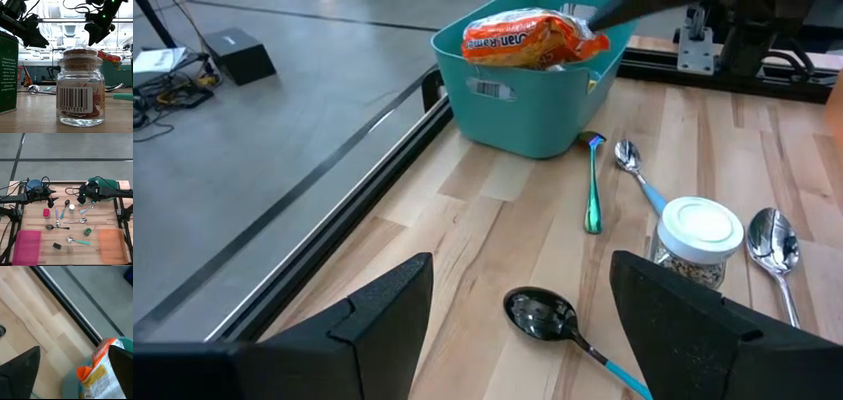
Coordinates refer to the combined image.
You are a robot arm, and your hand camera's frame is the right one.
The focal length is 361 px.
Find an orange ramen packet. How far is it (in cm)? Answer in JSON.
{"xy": [532, 40], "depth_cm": 30.7}
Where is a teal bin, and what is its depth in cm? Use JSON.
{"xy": [521, 82], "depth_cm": 35.1}
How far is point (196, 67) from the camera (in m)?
2.60
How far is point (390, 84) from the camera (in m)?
2.43
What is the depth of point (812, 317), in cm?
27.9
